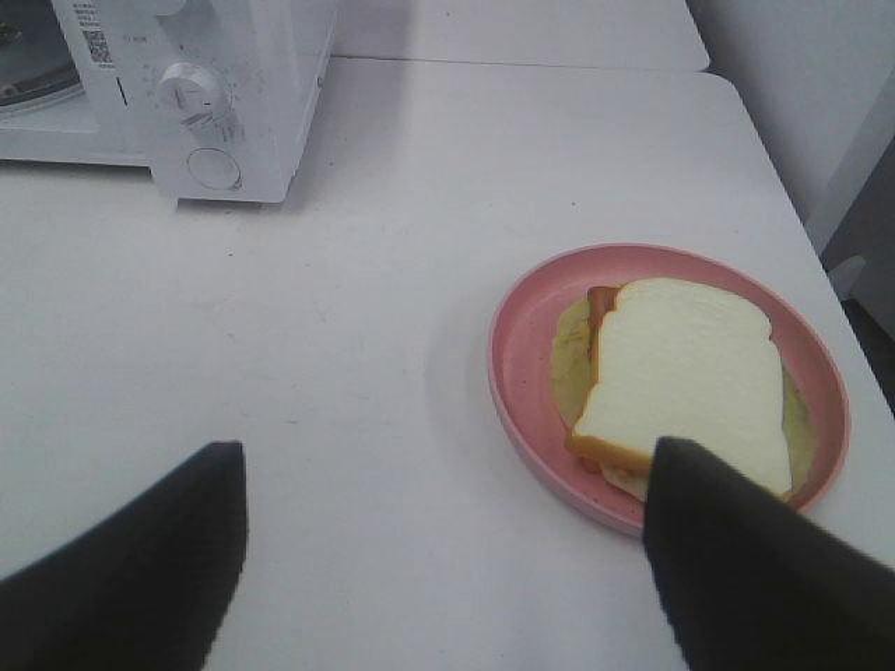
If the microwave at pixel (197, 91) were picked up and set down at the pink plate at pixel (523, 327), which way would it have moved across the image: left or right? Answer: Right.
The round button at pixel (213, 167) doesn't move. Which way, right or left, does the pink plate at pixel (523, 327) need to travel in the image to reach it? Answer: Left.
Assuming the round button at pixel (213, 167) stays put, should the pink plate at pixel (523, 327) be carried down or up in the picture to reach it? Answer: Up.
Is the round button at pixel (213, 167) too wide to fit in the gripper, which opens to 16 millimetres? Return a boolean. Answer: True
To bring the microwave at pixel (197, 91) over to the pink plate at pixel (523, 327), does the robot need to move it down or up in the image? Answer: Down.
